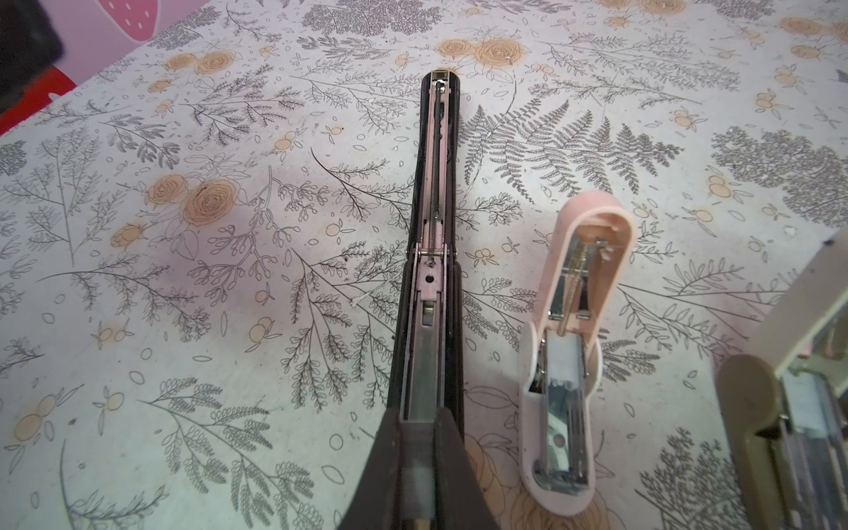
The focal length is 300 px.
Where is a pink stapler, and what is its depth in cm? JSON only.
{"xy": [596, 230], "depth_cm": 9.7}
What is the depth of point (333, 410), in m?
0.14
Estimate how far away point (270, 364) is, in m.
0.15
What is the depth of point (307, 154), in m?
0.23
